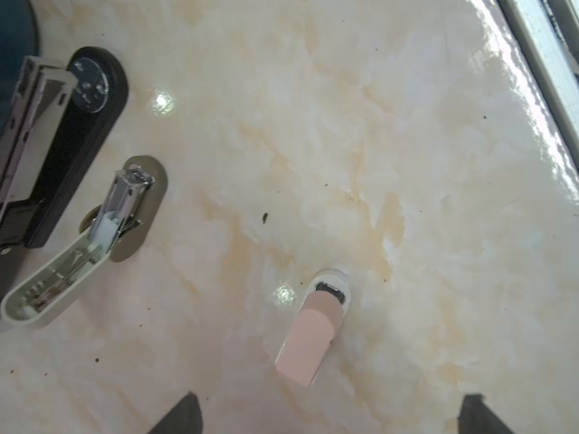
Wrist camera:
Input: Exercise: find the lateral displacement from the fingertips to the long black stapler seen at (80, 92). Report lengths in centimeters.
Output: Left by 14.4 centimeters.
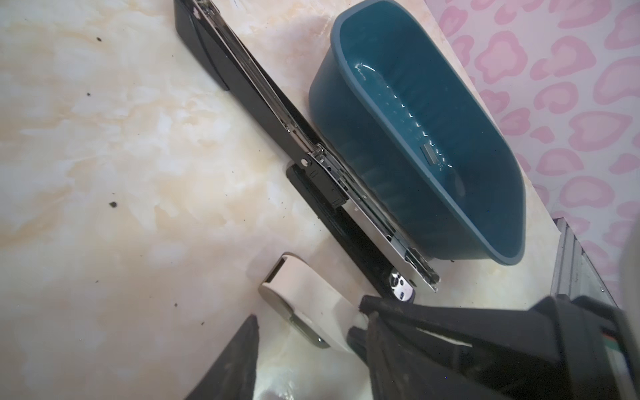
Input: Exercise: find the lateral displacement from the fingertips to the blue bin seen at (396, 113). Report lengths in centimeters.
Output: Right by 11.1 centimeters.
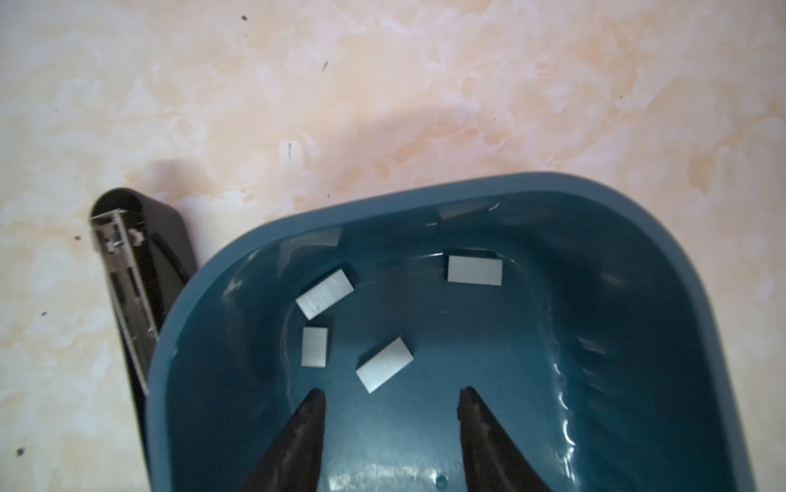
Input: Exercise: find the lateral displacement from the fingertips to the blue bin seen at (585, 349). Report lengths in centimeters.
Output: Right by 9.3 centimeters.
